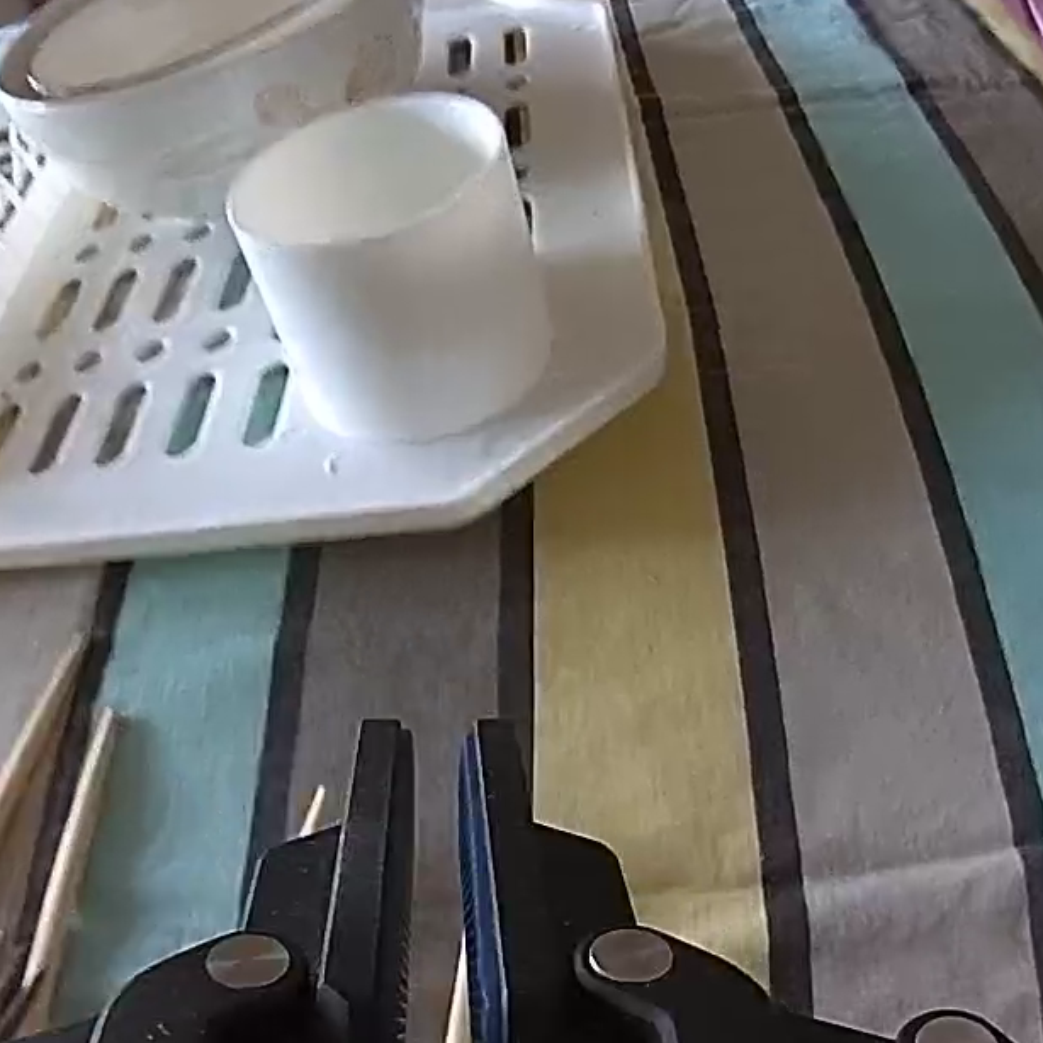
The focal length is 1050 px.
Query: The white drying rack tray located at column 4, row 367 doesn't move, so does the white cup have to travel farther from the camera or closer to the camera to get to it?
Result: farther
Query: one word, left or right: which side of the white drying rack tray located at column 4, row 367 is the white cup on in the picture?
Result: right
Query: Would the robot find the white cup narrow enough for its fingers, which open to 2 inches?
Result: nope
